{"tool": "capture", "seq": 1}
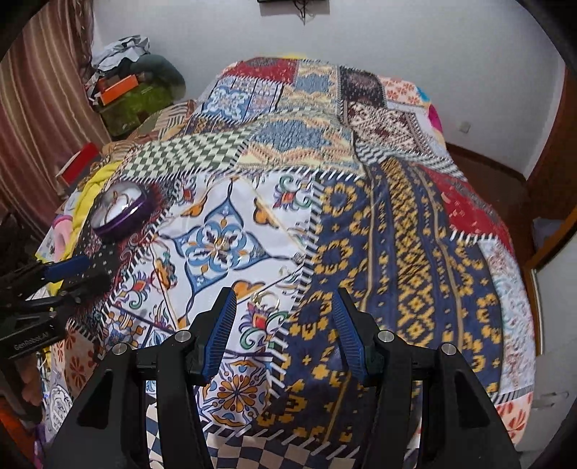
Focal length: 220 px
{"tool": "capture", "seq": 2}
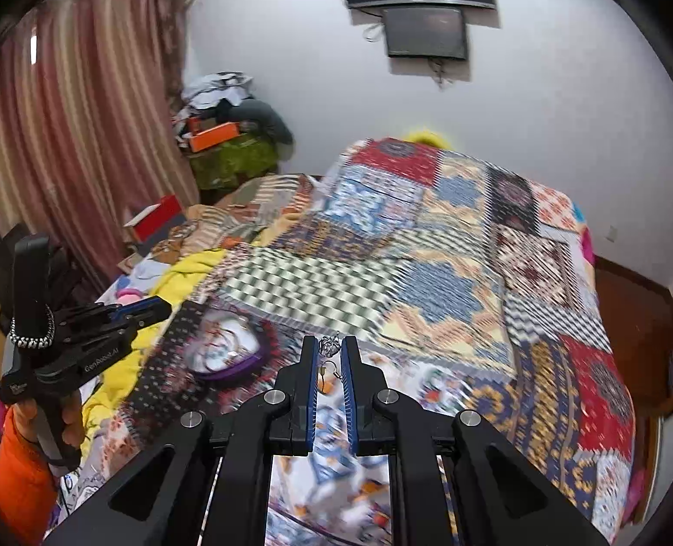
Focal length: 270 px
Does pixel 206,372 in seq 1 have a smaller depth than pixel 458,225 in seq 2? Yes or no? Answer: yes
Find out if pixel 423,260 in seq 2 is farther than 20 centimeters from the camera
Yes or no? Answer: yes
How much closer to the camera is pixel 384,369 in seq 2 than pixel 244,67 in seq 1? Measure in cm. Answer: 32.1
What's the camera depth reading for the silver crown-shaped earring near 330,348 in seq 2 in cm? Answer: 29.3
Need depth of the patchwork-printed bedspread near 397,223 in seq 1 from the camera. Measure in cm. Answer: 18.1
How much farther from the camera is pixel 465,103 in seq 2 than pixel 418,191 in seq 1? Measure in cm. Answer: 82.0
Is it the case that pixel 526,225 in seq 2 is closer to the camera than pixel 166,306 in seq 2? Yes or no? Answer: no
